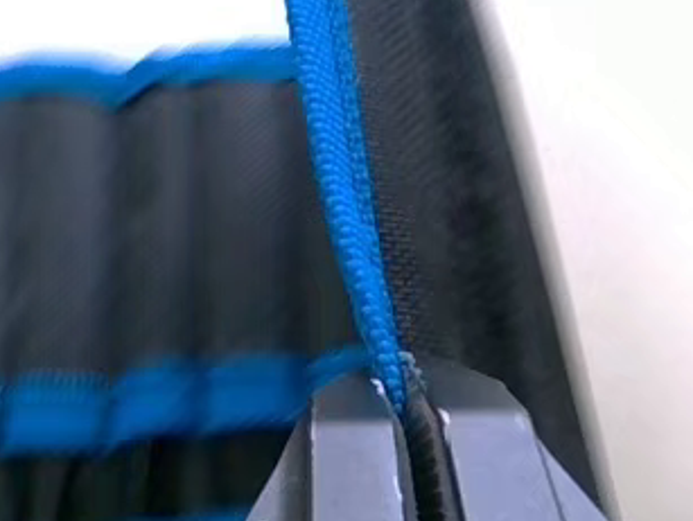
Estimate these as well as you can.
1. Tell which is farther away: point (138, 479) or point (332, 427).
point (138, 479)
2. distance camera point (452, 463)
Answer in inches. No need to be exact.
3 inches
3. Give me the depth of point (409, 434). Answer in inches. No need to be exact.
3 inches
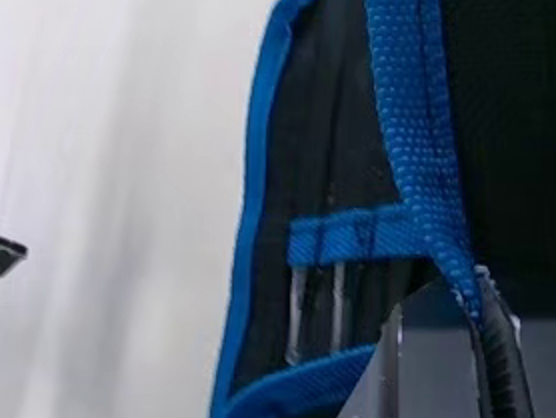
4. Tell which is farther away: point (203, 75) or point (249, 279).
point (203, 75)
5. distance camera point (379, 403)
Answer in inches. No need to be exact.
3 inches
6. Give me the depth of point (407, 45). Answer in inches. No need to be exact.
4 inches
